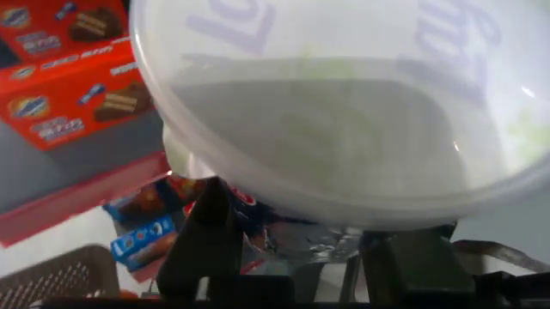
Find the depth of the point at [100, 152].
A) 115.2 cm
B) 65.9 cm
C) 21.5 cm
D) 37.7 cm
D) 37.7 cm
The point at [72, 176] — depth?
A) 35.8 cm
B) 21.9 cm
A) 35.8 cm
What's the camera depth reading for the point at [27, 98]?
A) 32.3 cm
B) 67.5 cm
A) 32.3 cm
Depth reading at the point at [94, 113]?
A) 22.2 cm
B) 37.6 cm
B) 37.6 cm
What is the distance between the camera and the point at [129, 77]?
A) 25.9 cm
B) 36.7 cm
B) 36.7 cm
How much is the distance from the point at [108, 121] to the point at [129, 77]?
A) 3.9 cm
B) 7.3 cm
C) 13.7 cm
B) 7.3 cm
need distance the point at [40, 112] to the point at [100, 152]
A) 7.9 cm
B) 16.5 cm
A) 7.9 cm
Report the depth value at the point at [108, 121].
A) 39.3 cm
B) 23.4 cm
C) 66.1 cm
A) 39.3 cm
